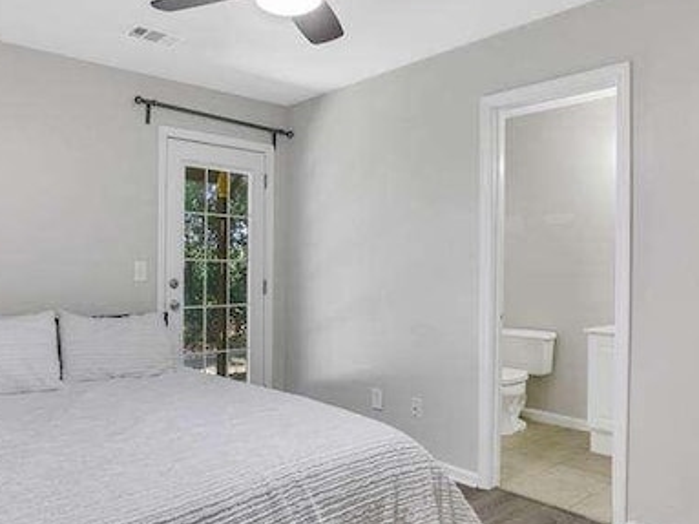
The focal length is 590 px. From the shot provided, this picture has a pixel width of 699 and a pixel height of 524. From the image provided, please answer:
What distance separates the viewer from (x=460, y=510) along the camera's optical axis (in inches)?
86.0

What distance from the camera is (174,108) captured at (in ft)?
12.6

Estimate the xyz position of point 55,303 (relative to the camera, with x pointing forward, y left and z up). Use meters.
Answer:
(3.30, 1.71, -0.24)

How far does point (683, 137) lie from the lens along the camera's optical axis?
8.60ft

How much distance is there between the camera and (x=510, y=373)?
425cm

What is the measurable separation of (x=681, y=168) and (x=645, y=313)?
62 centimetres

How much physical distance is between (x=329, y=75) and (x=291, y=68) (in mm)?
282

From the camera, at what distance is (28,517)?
133 cm

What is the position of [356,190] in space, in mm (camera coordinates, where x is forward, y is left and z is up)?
(4003, -36, 471)

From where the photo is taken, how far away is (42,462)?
168 cm

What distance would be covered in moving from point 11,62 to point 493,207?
2752mm

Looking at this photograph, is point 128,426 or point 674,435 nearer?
point 128,426

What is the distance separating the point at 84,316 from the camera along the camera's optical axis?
318 cm

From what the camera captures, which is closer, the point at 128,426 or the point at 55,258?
the point at 128,426

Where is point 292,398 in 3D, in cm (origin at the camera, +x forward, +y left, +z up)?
(252, 25, -59)

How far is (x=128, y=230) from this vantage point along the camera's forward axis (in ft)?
11.9

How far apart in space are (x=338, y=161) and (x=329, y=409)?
7.22 feet

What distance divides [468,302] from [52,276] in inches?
93.4

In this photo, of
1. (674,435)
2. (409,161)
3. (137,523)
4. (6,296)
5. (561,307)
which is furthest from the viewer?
(561,307)

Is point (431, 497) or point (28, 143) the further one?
point (28, 143)

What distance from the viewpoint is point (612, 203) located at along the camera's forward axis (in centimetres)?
455

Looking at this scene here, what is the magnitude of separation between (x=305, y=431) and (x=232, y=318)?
7.44 ft

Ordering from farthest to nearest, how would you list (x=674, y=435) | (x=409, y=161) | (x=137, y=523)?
(x=409, y=161), (x=674, y=435), (x=137, y=523)
